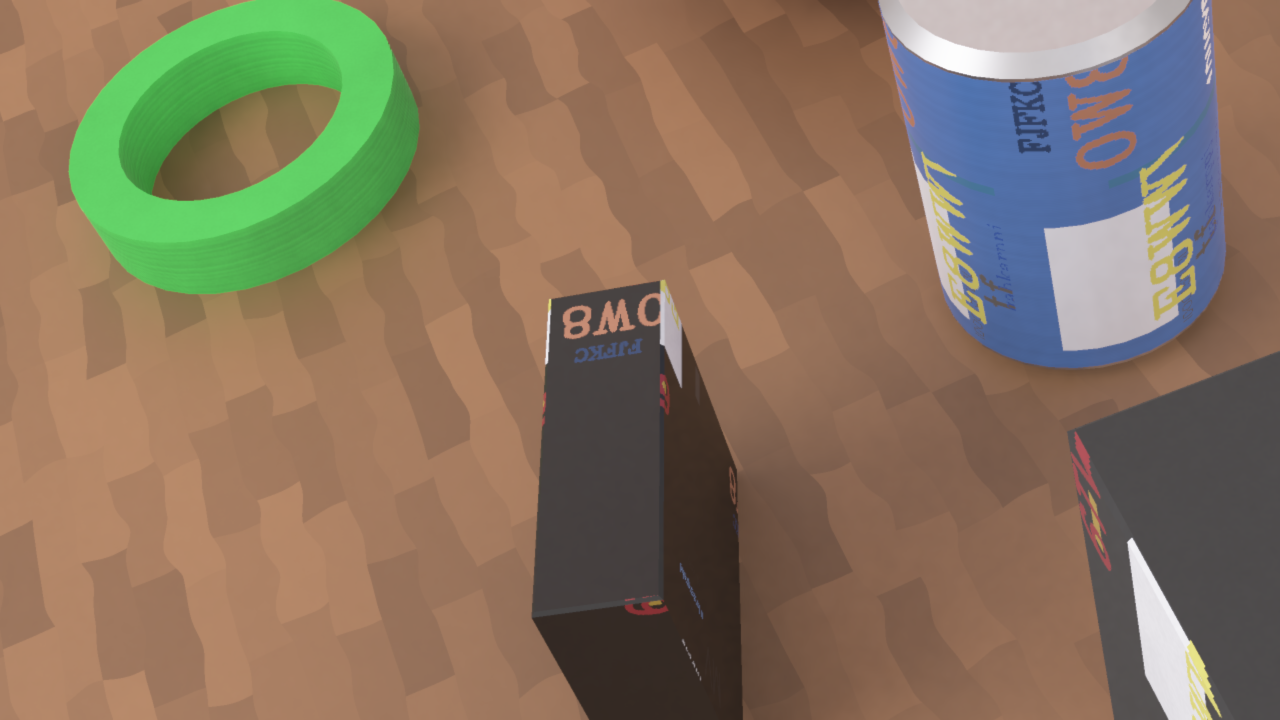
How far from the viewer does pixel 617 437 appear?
1.421 ft

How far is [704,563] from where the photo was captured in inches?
17.84

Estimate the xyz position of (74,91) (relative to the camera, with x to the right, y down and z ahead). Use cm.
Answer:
(-20.0, -9.5, 69.9)

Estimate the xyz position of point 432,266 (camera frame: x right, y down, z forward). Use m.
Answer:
(-0.062, -0.028, 0.596)

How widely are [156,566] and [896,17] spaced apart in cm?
25.5

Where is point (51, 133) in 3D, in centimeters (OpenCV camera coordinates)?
(-20.4, -7.9, 68.7)

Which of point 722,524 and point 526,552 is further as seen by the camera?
point 526,552

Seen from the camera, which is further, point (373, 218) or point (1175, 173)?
point (373, 218)

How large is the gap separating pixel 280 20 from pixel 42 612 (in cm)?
21.5

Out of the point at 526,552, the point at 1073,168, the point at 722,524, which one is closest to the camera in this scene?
the point at 1073,168

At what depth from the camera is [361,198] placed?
609 millimetres

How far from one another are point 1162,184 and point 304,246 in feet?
0.873

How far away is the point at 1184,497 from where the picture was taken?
0.781 ft

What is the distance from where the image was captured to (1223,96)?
0.556m

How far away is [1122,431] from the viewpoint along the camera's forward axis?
24.6 cm

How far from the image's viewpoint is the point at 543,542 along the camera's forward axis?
0.420m

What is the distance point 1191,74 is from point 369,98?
10.59 inches

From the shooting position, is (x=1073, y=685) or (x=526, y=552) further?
(x=526, y=552)

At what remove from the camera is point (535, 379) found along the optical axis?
556 mm

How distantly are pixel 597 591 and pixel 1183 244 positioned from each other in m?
0.175

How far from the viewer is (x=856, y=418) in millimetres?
518

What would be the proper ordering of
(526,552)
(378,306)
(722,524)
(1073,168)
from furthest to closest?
(378,306), (526,552), (722,524), (1073,168)

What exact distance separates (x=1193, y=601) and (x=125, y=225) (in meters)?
0.444
